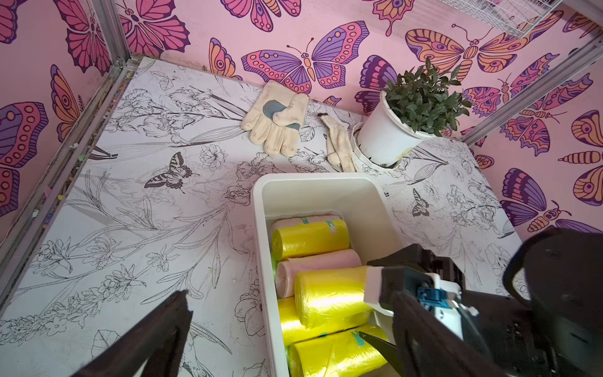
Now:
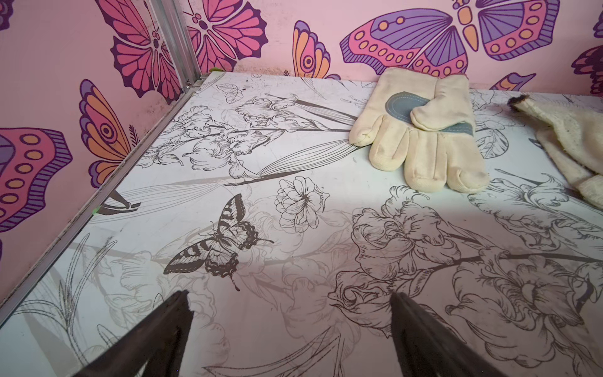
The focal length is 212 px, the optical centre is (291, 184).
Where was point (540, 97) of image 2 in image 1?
[340, 111]
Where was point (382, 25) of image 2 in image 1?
[266, 55]
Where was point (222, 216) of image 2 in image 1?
[171, 162]
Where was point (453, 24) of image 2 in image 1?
[302, 65]
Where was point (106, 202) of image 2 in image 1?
[93, 152]
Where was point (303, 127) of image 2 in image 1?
[215, 115]
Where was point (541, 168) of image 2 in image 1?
[321, 147]
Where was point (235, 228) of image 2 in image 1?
[179, 168]
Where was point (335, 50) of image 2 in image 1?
[238, 61]
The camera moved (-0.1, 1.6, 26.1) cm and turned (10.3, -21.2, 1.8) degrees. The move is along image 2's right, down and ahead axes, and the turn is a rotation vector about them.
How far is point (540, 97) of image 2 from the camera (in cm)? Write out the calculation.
In image 1: (340, 111)
Lens distortion: small
With the camera's turn undone = (340, 111) rotated by (-10.3, 21.2, -1.8) degrees = (428, 140)
Shift in x = 428 − 540 = -112 px
Pixels from centre = 428 − 291 = 137 px
Depth = (focal length × move right − pixels from centre × move ahead) ÷ shift = (212 × (-0.1) − 137 × 26.1) ÷ (-112) = (-21.2 − 3575.7) ÷ (-112) = -3596.9 ÷ (-112) = 32.1 cm
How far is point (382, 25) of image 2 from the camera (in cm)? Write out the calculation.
In image 1: (266, 55)
Lens distortion: small, but non-square pixels can throw off triangulation
Depth by eye ≈ 31.8 cm
